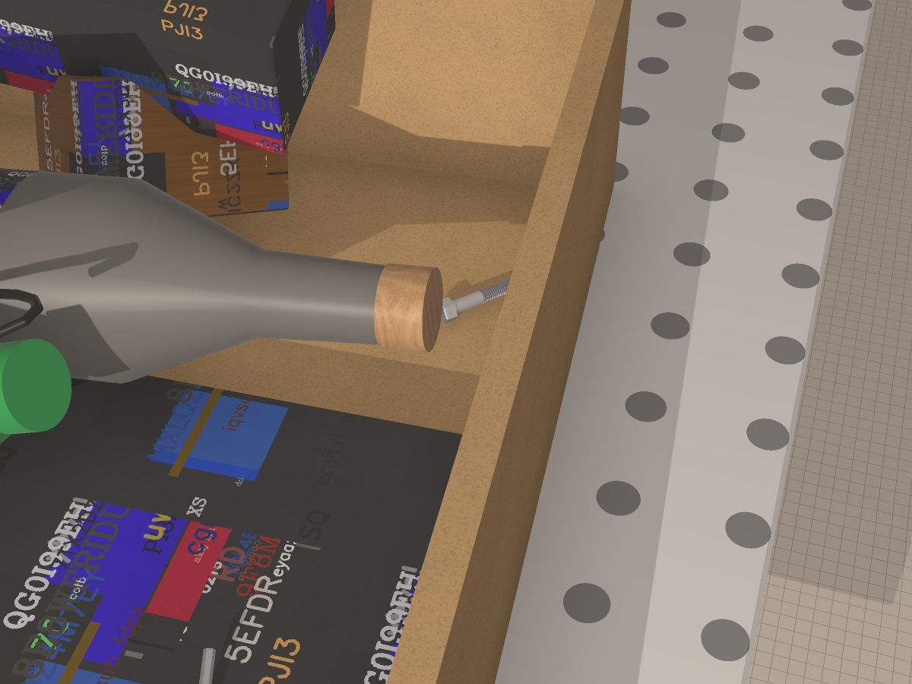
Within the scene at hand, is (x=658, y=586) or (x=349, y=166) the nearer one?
(x=658, y=586)

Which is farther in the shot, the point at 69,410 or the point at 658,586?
the point at 69,410

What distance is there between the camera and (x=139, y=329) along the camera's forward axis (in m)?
0.45

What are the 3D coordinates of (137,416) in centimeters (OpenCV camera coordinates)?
(-12.1, 2.8, 48.6)

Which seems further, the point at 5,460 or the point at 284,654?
the point at 5,460

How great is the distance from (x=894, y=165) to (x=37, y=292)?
1.50 m

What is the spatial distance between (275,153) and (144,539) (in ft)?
0.62

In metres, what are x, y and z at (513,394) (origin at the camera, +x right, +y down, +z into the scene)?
(0.016, 0.015, 0.362)

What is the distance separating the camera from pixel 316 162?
63.2 centimetres

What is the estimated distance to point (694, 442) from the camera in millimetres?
506

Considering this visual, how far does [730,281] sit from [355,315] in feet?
0.67

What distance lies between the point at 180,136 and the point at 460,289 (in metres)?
0.14

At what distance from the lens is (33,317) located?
38.7cm

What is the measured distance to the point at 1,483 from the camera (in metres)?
0.46

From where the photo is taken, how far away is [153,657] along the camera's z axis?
412 mm

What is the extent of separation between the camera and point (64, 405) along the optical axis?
0.42m

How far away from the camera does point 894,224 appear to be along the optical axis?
164.5 cm
